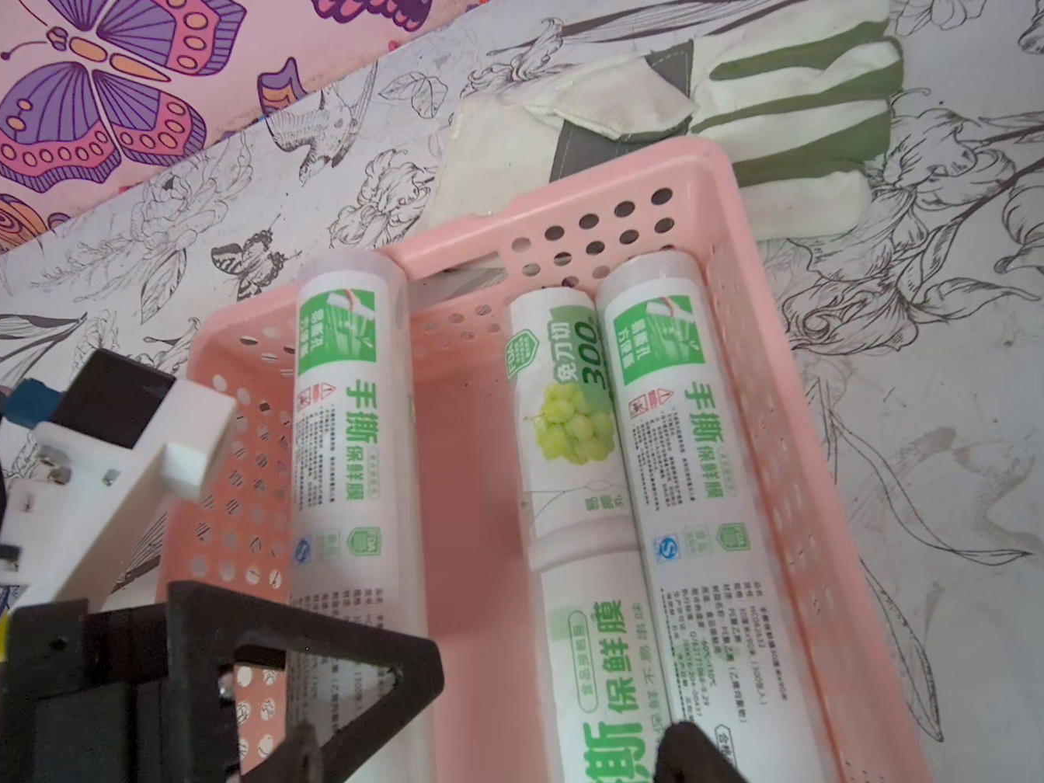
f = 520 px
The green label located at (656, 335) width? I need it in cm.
approximately 3.2 cm
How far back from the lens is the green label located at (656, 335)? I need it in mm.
approximately 213 mm
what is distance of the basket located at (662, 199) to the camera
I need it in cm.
approximately 21.4 cm
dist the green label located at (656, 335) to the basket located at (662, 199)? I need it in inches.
approximately 2.0 in
